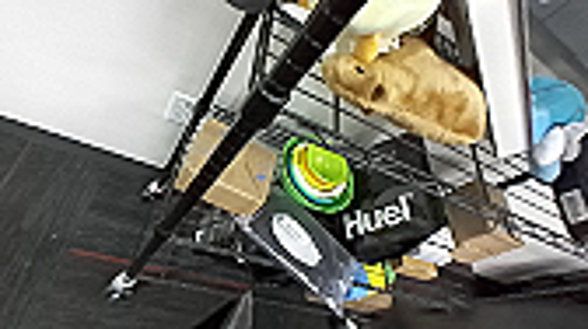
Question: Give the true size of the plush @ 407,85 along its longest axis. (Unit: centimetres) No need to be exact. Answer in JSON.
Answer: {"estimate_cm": 17}

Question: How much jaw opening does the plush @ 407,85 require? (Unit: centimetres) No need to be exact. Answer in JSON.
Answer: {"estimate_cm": 9}

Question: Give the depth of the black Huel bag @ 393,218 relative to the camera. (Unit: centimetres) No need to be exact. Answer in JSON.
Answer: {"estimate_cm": 70}

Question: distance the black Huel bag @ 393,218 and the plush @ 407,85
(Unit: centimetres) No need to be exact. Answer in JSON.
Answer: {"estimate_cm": 45}

